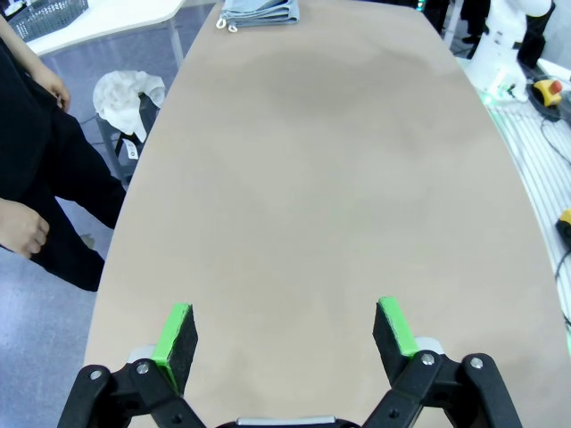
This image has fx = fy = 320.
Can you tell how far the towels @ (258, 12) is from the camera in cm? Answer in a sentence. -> Its depth is about 65.8 cm.
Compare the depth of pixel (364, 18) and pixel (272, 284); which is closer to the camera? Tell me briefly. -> Pixel (272, 284), it seems.
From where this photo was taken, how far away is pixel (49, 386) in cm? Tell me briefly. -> Depth: 101.5 cm.
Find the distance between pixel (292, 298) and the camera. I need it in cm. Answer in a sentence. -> Pixel (292, 298) sits about 33.9 cm away.
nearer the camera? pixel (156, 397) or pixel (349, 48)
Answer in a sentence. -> Pixel (156, 397) is nearer the lens.
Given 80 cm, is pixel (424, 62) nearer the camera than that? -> Yes
